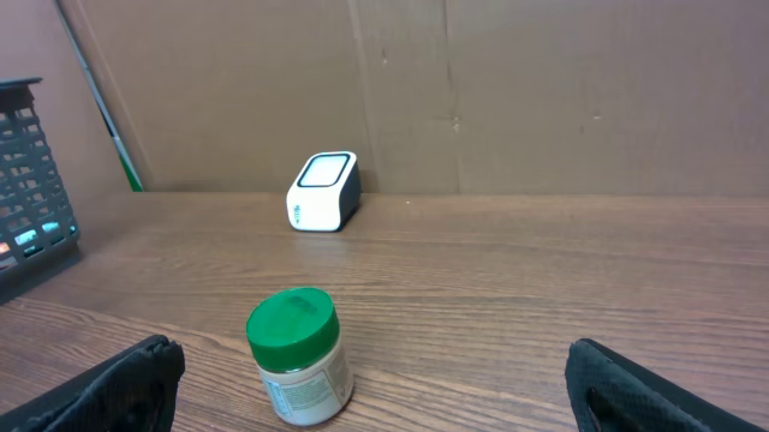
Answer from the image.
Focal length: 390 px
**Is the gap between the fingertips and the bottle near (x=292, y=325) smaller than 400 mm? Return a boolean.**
true

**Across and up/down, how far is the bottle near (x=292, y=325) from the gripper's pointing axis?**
left by 63 mm, down by 114 mm

